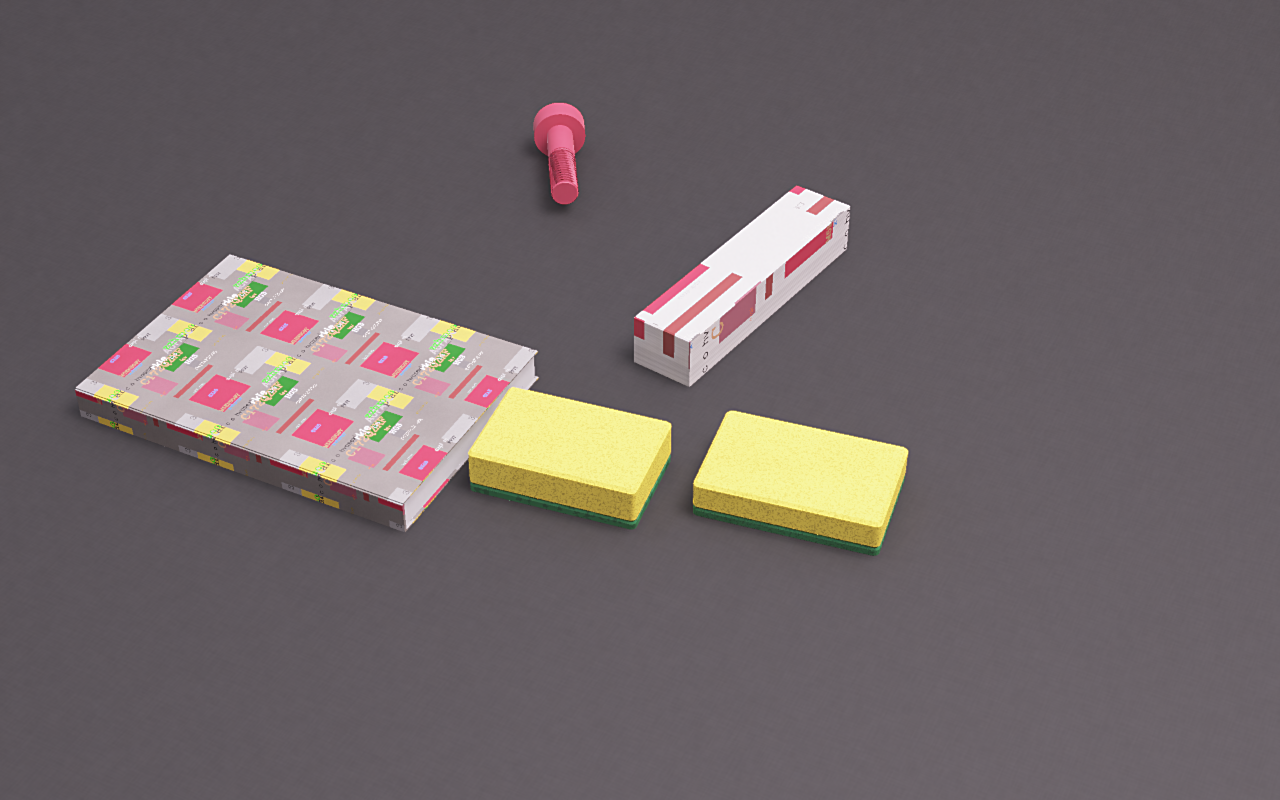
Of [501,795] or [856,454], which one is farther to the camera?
[856,454]

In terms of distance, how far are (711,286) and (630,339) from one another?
0.065 m

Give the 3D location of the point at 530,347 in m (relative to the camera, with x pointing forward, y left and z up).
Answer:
(1.280, 0.072, 0.034)

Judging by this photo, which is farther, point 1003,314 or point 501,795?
point 1003,314

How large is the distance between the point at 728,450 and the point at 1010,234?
34.1cm

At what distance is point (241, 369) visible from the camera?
1.224m

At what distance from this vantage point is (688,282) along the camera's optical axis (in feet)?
4.179

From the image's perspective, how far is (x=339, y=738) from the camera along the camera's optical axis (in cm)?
101.9

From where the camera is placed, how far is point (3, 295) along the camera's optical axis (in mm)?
1322

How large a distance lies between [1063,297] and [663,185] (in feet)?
0.996

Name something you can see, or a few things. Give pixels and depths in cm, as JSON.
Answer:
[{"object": "sponge", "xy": [570, 457], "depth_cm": 114.7}, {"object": "book", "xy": [309, 389], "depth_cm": 120.9}]

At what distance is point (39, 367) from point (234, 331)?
5.10 inches

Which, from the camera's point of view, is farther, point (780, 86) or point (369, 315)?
point (780, 86)

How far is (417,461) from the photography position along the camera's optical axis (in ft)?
3.795

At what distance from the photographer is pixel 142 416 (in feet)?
3.915

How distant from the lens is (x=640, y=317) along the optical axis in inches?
48.96

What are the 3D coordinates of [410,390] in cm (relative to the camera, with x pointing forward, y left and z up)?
(120.9, 14.2, 0.6)

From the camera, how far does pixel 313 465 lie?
3.784 feet
